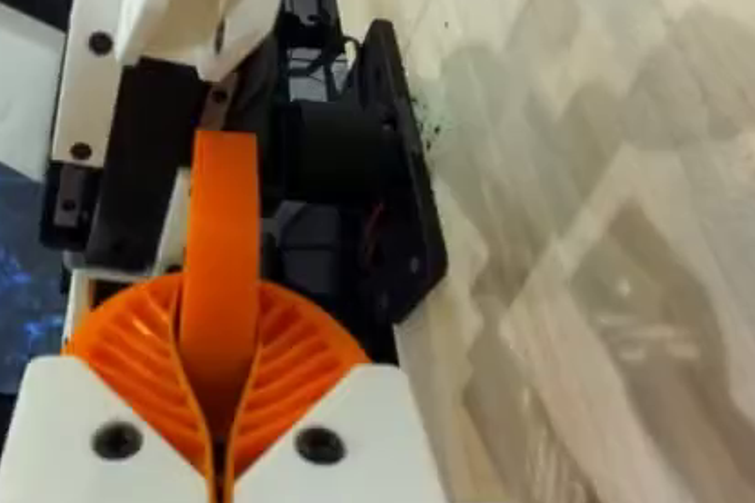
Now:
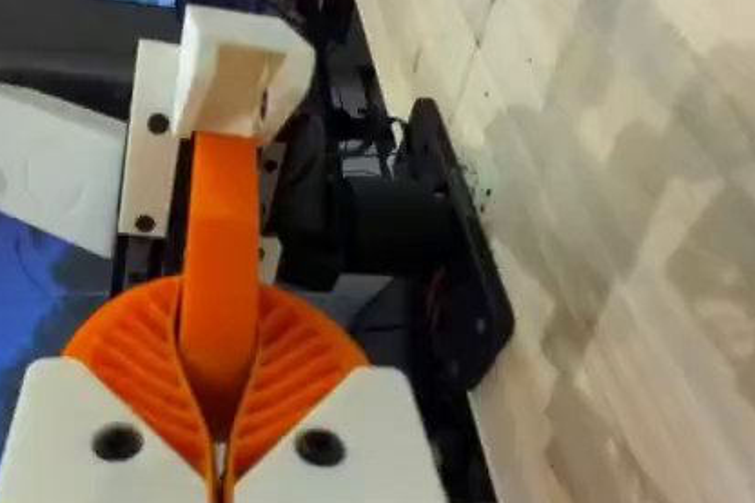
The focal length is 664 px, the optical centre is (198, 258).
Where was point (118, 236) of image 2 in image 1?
[51, 162]
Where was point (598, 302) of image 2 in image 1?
[532, 256]
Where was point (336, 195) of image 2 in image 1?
[283, 119]
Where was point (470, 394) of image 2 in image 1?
[396, 328]
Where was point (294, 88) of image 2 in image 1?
[256, 29]
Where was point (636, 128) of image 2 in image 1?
[595, 86]
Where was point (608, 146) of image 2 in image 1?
[565, 100]
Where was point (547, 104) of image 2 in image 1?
[508, 45]
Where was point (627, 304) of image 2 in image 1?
[560, 262]
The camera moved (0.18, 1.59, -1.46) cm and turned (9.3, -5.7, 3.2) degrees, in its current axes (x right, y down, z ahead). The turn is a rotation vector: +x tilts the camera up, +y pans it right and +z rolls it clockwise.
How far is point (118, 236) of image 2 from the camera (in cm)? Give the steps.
Match in image 1: (51, 162)
Lens distortion: small
Without the rotation = (51, 162) rotated by (-9.3, 5.7, -3.2) degrees = (118, 277)
Shift in y = 277 − 236 = 41 px
Pixels from centre = 277 − 258 = 19 px
Depth = (focal length × move down − pixels from centre × move ahead) / shift = (664 × 1.59 − 19 × (-1.46)) / 41 = (1055.76 − (-27.74)) / 41 = 1083.5 / 41 = 26.4 cm
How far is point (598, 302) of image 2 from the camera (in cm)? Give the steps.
Match in image 1: (532, 256)
Lens distortion: small
Without the rotation = (532, 256) rotated by (-9.3, 5.7, -3.2) degrees = (626, 346)
Shift in y = 346 − 302 = 44 px
Pixels from centre = 346 − 258 = 88 px
Depth = (focal length × move down − pixels from centre × move ahead) / shift = (664 × 1.59 − 88 × (-1.46)) / 44 = (1055.76 − (-128.48)) / 44 = 1184.24 / 44 = 26.9 cm
